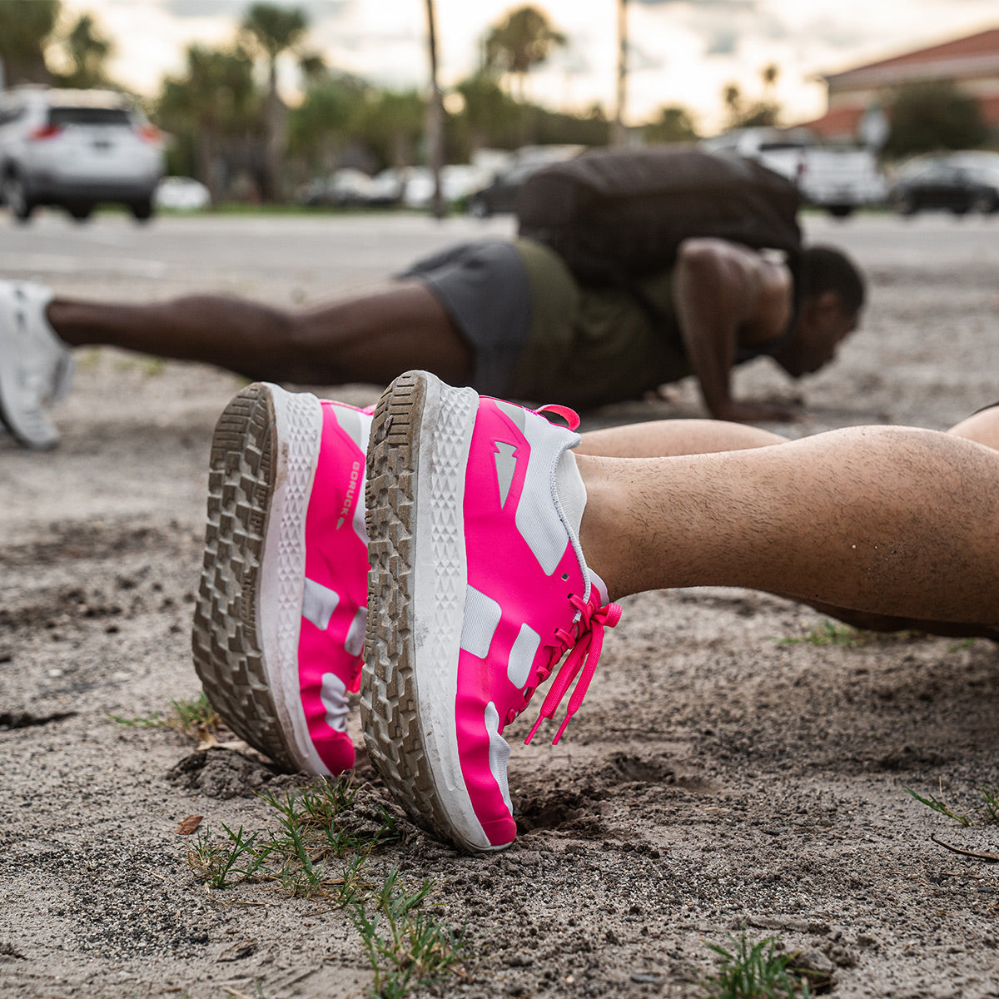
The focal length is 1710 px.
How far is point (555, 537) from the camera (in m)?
1.015
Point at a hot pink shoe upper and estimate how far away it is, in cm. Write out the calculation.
Pixel: (514, 601)
Edge pixels: (499, 844), (526, 413)
Size in the image = √((526 − 499)² + (844 − 413)²) = 432 px
Actual size ≈ 25.6 cm
Distance = focal length × actual size ÷ size in the image = 1710 × 25.6 ÷ 432 = 101.3 cm
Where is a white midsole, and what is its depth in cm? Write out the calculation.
Pixel: (440, 590)
Edge pixels: (436, 379), (456, 834)
Size in the image = √((456 − 436)² + (834 − 379)²) = 455 px
Actual size ≈ 26.5 cm
Distance = focal length × actual size ÷ size in the image = 1710 × 26.5 ÷ 455 = 99.6 cm
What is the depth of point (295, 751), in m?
1.104
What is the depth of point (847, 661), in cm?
137.0
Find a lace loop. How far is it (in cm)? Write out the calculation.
Pixel: (579, 658)
Edge pixels: (553, 744), (598, 594)
Size in the image = √((598 − 553)² + (744 − 594)²) = 157 px
Actual size ≈ 9.6 cm
Distance = focal length × actual size ÷ size in the image = 1710 × 9.6 ÷ 157 = 104.6 cm
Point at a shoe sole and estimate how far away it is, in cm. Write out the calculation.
Pixel: (409, 611)
Edge pixels: (413, 371), (420, 823)
Size in the image = √((420 − 413)² + (823 − 371)²) = 452 px
Actual size ≈ 26.2 cm
Distance = focal length × actual size ÷ size in the image = 1710 × 26.2 ÷ 452 = 99.1 cm
